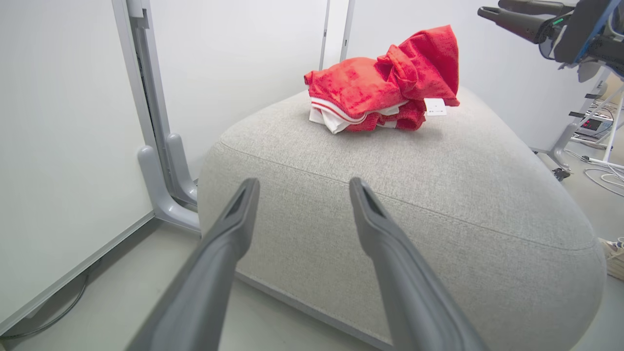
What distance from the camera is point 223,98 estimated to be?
0.704 m

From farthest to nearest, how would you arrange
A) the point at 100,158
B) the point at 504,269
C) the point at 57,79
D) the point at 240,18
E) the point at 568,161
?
1. the point at 568,161
2. the point at 240,18
3. the point at 100,158
4. the point at 57,79
5. the point at 504,269

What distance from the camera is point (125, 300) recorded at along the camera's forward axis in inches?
18.19

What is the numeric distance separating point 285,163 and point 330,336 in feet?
1.158

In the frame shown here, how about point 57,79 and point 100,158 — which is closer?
point 57,79

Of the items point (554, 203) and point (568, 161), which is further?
point (568, 161)

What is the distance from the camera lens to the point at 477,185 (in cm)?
27.5

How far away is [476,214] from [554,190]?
13.1cm

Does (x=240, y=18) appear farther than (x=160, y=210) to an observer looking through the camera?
Yes

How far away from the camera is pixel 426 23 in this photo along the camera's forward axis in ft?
3.623

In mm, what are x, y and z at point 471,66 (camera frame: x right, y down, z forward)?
(770, -492, 1119)

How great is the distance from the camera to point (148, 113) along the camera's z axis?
19.95 inches

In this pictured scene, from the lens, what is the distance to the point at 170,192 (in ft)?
2.011

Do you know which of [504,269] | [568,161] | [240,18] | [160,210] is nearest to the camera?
[504,269]

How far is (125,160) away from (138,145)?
0.040 meters

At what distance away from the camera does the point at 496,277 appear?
0.234 metres

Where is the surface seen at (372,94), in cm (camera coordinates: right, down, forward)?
(7.9, -9.7, 30.8)

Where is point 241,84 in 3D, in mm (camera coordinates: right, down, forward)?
(-226, -273, 769)

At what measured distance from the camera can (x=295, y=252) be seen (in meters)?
0.327

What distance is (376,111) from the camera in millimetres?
324

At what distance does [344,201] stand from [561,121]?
142.2 centimetres

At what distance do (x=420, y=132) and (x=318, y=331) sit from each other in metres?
0.407

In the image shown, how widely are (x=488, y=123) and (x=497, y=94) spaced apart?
92.6cm
